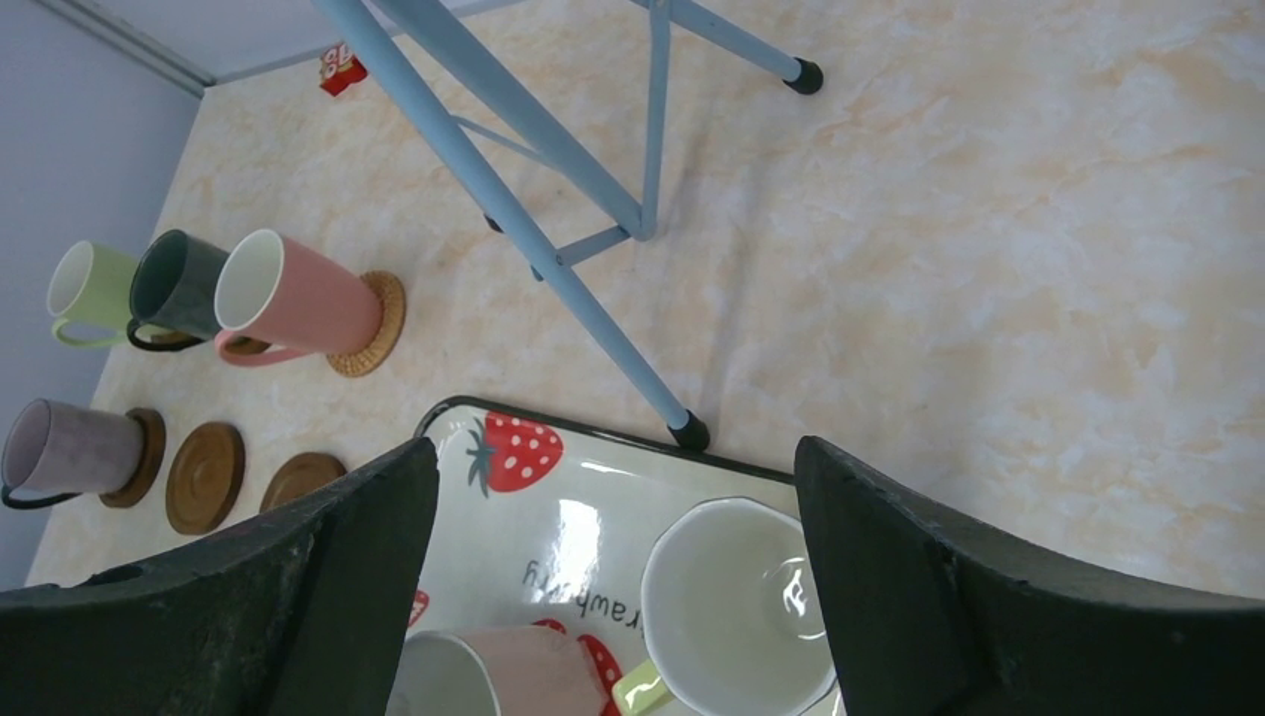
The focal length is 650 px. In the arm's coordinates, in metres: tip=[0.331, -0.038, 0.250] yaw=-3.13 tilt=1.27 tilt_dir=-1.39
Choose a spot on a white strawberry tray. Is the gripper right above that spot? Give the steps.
White strawberry tray: at (560, 506)
Where the gripper would land: (763, 512)
Gap right in the image ≈ -0.169 m
Gap up in the image ≈ 0.027 m
Image right, in the arm's axes = (cos(yaw), sin(yaw)) = (cos(-3.13), sin(-3.13)) = (-1.000, -0.012)
Image up, in the arm's axes = (-sin(yaw), cos(yaw)) = (0.012, -1.000)
Move = gap right × image right + gap up × image up = -0.169 × (-1.000, -0.012) + 0.027 × (0.012, -1.000) = (0.169, -0.025) m
New position = tip + move = (0.331, -0.038) + (0.169, -0.025) = (0.500, -0.063) m
Length of the move = √(0.169² + (-0.025)²) = 0.171 m
Lined up (within 0.02 m)? 0.171 ≥ 0.02, so no
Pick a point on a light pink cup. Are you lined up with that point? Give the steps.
Light pink cup: at (291, 299)
Where the gripper would land: (763, 512)
Gap right in the image ≈ -0.351 m
Gap up in the image ≈ 0.176 m
Image right, in the arm's axes = (cos(yaw), sin(yaw)) = (cos(-3.13), sin(-3.13)) = (-1.000, -0.012)
Image up, in the arm's axes = (-sin(yaw), cos(yaw)) = (0.012, -1.000)
Move = gap right × image right + gap up × image up = -0.351 × (-1.000, -0.012) + 0.176 × (0.012, -1.000) = (0.353, -0.172) m
New position = tip + move = (0.331, -0.038) + (0.353, -0.172) = (0.684, -0.210) m
Length of the move = √(0.353² + (-0.172)²) = 0.393 m
Lined up (within 0.02 m)? 0.393 ≥ 0.02, so no
